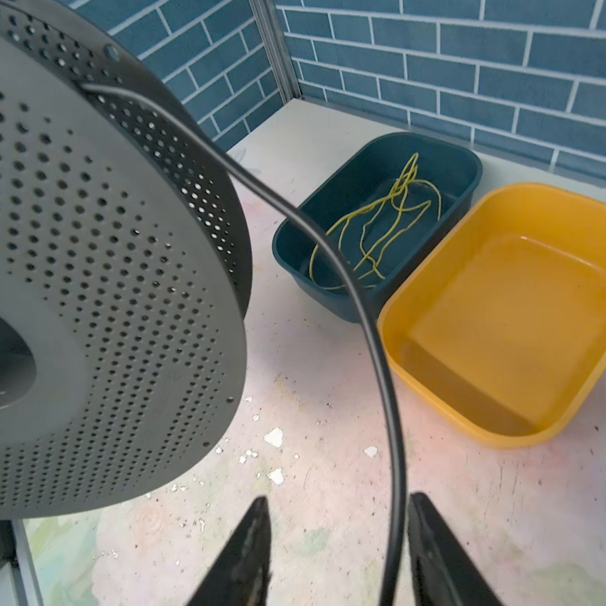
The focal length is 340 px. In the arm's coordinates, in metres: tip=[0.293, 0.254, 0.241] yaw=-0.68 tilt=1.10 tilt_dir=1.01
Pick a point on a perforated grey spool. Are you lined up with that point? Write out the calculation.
Perforated grey spool: pixel (78, 236)
Going straight down, the gripper lands at: (397, 556)
Offset right in the picture ~ -0.059 m
Offset up in the picture ~ 0.059 m
Picture right, in the arm's axes = (cos(yaw), sin(yaw)) = (cos(-0.68), sin(-0.68)) = (0.778, -0.629)
Picture up, in the arm's axes = (-sin(yaw), cos(yaw)) = (0.629, 0.778)
Move = offset right * picture right + offset up * picture up = -0.059 * (0.778, -0.629) + 0.059 * (0.629, 0.778) = (-0.009, 0.083) m
New position = tip + move = (0.293, 0.254) + (-0.009, 0.083) = (0.284, 0.337) m
Distance to move = sqrt((-0.009)**2 + 0.083**2) = 0.083 m
Lined up (within 0.02 m)? 0.083 >= 0.02, so no
